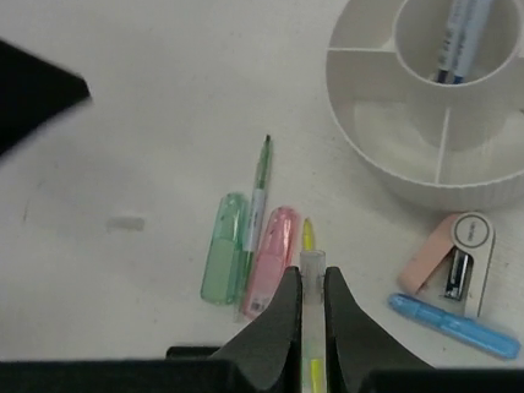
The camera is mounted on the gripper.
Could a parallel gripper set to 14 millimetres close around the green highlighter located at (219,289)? nope
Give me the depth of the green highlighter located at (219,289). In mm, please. 362 millimetres
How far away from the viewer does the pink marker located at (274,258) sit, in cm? 35.1 centimetres
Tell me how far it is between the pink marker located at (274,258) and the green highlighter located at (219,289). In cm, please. 5.0 centimetres
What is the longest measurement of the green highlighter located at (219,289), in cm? 8.6 centimetres
